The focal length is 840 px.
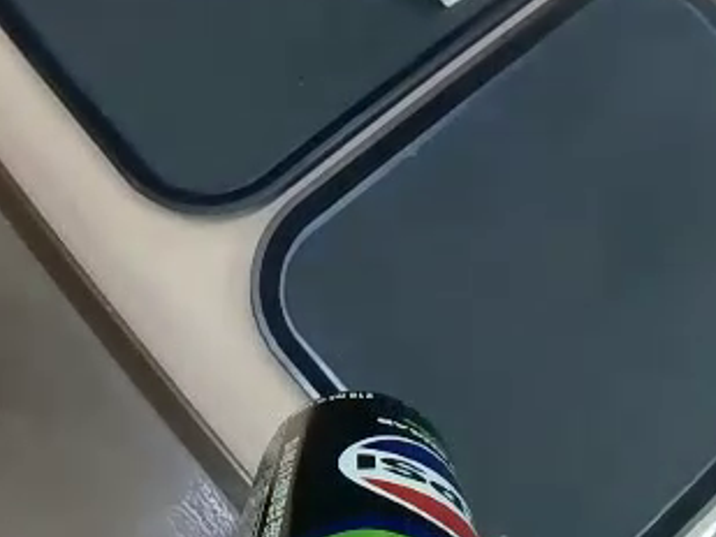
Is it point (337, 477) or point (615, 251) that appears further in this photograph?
point (615, 251)

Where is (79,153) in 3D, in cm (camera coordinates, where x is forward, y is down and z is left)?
(44.2, -6.5, 15.2)

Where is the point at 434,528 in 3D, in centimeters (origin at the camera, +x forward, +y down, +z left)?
(12.6, 4.0, -1.2)

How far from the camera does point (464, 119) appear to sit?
453 millimetres

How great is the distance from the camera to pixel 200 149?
0.443 metres

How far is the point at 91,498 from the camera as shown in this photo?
40.1cm

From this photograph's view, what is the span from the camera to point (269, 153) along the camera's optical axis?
0.444 metres

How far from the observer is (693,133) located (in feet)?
1.503

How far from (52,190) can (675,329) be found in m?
0.347

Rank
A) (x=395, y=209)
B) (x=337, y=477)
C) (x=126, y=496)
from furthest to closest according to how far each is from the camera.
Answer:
(x=395, y=209)
(x=126, y=496)
(x=337, y=477)

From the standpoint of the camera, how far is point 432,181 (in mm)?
445

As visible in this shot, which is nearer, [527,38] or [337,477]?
[337,477]

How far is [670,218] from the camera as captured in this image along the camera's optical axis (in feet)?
1.465

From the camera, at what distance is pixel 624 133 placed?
0.456 meters

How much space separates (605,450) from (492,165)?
163 millimetres

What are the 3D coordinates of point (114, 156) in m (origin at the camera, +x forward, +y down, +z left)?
(0.437, -0.062, 0.130)

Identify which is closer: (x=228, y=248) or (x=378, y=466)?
(x=378, y=466)

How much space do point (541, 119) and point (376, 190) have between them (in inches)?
4.00

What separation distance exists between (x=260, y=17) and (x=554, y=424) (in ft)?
0.903

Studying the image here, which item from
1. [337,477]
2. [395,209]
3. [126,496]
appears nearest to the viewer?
[337,477]

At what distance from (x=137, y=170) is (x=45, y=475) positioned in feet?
0.554

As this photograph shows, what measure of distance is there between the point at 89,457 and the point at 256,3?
26.7 centimetres

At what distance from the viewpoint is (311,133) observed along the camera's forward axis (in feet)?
1.468
